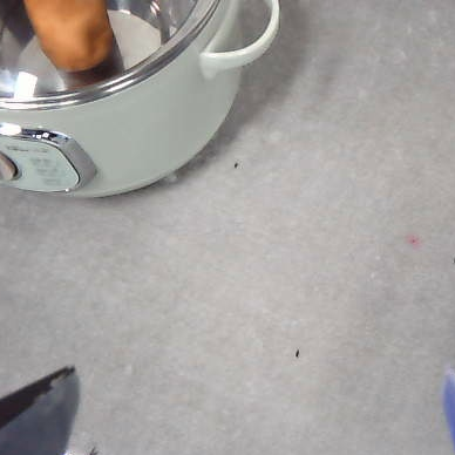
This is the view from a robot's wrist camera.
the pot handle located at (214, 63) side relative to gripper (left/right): left
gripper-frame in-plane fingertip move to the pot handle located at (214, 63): 3.6 centimetres left / 7.8 centimetres up
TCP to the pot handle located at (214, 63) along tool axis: 24.7 centimetres
